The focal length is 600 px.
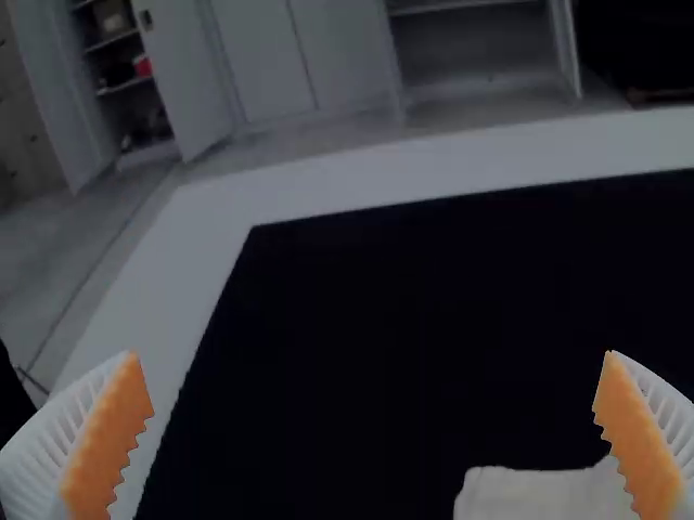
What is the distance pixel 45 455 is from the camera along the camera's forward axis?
0.281 feet

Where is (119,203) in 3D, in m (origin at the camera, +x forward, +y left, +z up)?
(3.328, 1.582, 0.413)

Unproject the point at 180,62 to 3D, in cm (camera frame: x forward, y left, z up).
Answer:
(308.5, 114.2, 120.3)

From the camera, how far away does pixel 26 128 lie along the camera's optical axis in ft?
11.930

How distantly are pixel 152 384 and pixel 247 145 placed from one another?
3.057 m

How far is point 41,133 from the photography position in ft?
11.996

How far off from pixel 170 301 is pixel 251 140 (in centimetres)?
298.1

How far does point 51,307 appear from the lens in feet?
7.965

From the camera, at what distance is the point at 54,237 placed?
124.60 inches

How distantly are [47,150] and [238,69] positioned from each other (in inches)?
66.72

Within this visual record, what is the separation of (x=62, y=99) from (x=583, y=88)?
3310mm

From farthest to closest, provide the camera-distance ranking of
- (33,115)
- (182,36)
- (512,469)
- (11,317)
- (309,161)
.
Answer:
(33,115) > (182,36) > (11,317) > (309,161) > (512,469)

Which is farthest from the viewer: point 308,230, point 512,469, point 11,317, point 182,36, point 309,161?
point 182,36

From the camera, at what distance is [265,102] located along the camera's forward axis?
352.4 cm

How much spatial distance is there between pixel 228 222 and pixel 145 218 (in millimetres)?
2366

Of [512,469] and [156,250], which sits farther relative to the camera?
[156,250]

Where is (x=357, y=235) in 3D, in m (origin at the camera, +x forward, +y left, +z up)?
(0.714, 0.025, 0.042)

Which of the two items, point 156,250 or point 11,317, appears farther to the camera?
point 11,317

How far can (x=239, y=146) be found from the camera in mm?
3489

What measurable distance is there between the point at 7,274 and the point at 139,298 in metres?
2.921

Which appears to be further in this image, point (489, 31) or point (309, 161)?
point (489, 31)

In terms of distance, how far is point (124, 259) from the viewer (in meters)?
2.649

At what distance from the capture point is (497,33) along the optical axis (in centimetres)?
352.9
